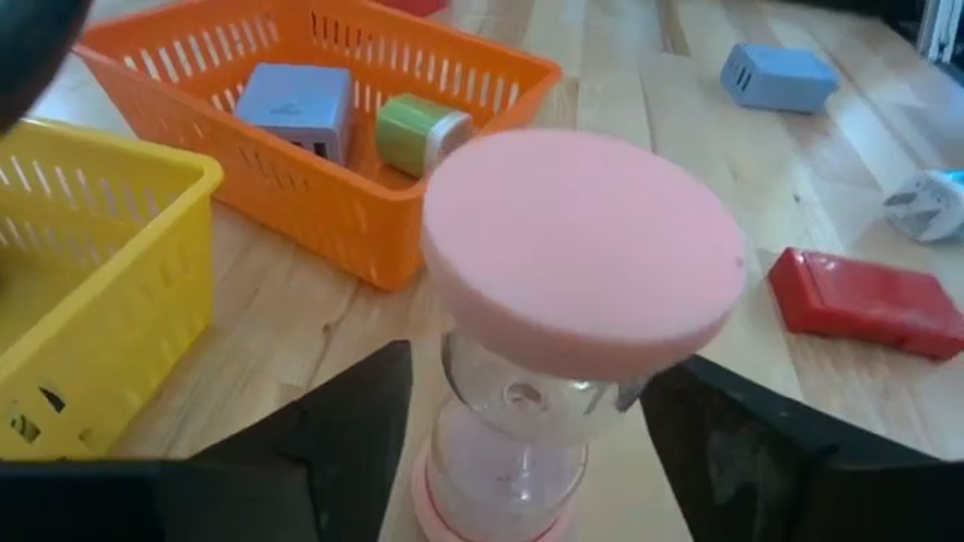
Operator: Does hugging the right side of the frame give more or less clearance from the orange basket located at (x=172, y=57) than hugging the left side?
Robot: more
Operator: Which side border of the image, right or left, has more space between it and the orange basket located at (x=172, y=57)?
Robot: right
